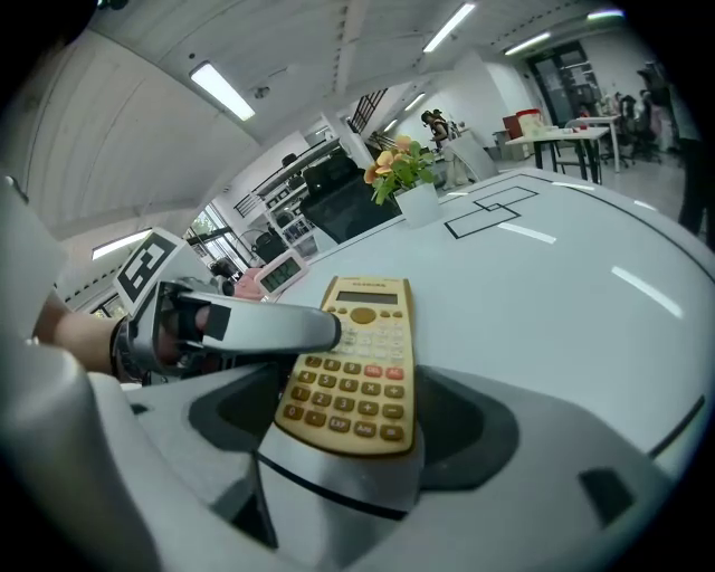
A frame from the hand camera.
<question>please estimate depth for the point at (284, 216)
(Unit: feet) Tell me briefly.</question>
<answer>Looks like 10 feet.</answer>
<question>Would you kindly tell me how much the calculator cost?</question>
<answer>Sorry, I can't tell from the photo.</answer>
<question>Which is nearest the camera out of the point at (363, 270) and the point at (250, 148)? Answer in a sentence.</question>
<answer>The point at (363, 270) is nearer.</answer>
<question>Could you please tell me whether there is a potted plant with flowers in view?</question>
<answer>Yes, there is.</answer>
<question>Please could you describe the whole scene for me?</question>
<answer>A yellow calculator with brown buttons is in front of the camera, between the gripper's parts, at a large white table. A flowering plant in a white pot and a small pink-edged device with a screen are nearby. Behind them is a bright indoor workspace with shelves, desks, chairs, ceiling lights and someone standing in the distance.</answer>
<question>The point at (223, 213) is further than the calculator @ (359, 368) by how much (feet)? Tell me briefly.</question>
<answer>14 feet farther.</answer>
